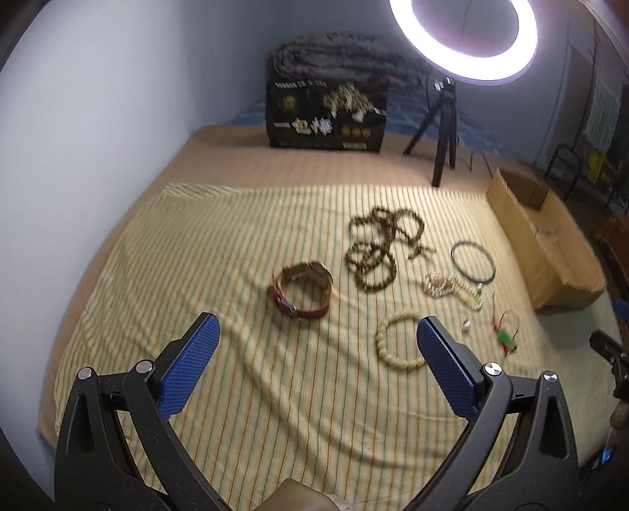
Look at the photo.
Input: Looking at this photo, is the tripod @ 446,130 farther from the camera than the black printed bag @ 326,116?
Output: No.
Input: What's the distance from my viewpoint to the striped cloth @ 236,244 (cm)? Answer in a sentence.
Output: In this image, the depth of the striped cloth @ 236,244 is roughly 28.2 cm.
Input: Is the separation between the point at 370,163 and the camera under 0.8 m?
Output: Yes.
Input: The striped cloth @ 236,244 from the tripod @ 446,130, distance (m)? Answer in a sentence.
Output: The distance from the striped cloth @ 236,244 to the tripod @ 446,130 is 0.393 m.
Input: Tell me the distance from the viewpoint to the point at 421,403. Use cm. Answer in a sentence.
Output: The estimated depth of the point at 421,403 from the camera is 16.4 cm.
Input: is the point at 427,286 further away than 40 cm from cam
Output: No.
